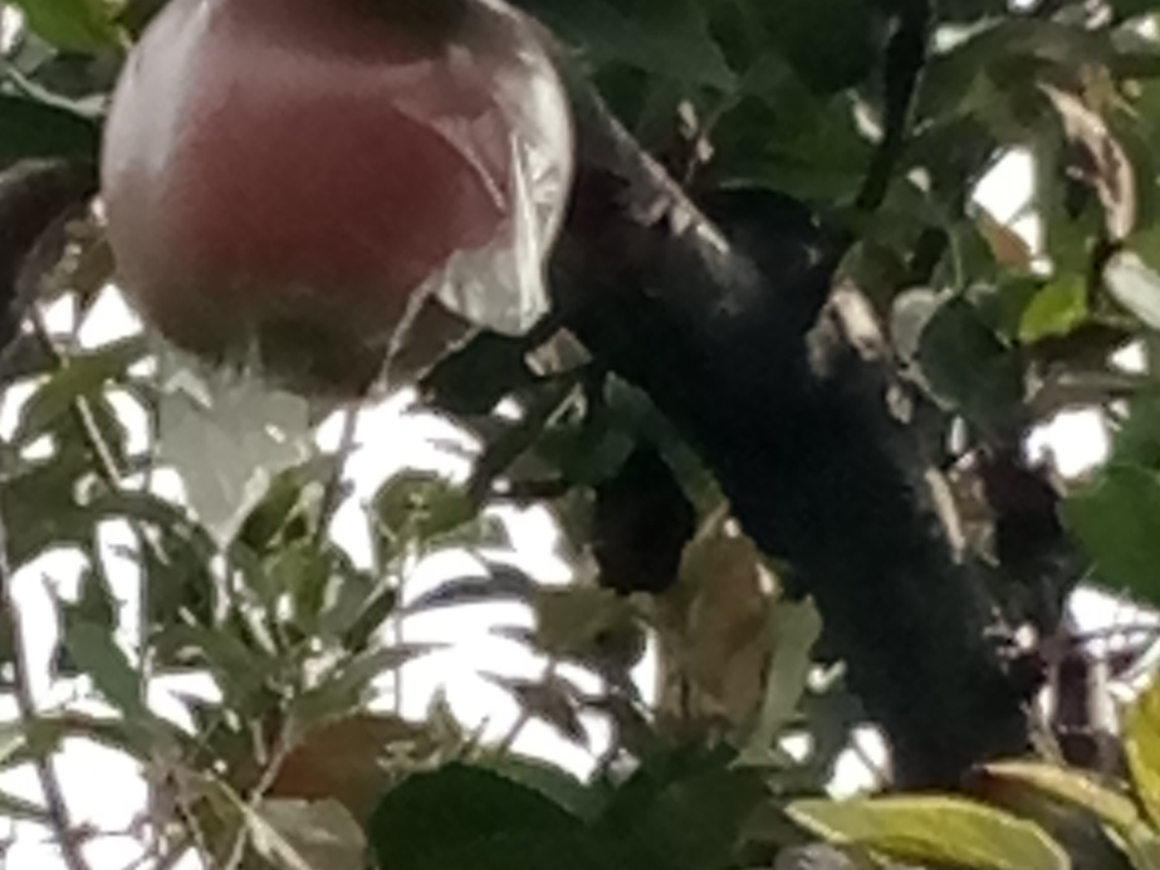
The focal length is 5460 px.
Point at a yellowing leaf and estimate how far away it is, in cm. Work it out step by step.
Position in the image: (940, 837)
Edges: (801, 814), (1063, 858)
Apparent size = sqrt((1063 - 801)^2 + (858 - 814)^2) = 266 px
Physical size: about 4.4 cm
Depth = focal length * physical size / apparent size = 5460 * 4.4 / 266 = 90.3 cm
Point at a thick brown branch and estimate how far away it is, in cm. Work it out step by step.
Position in the image: (792, 448)
Edges: (580, 94), (1006, 743)
Apparent size = sqrt((1006 - 580)^2 + (743 - 94)^2) = 776 px
Physical size: about 14.1 cm
Depth = focal length * physical size / apparent size = 5460 * 14.1 / 776 = 99.2 cm
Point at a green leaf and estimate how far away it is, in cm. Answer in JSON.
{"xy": [554, 854], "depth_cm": 104.6}
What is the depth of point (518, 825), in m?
1.04
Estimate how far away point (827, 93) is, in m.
0.99
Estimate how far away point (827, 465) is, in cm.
99.1
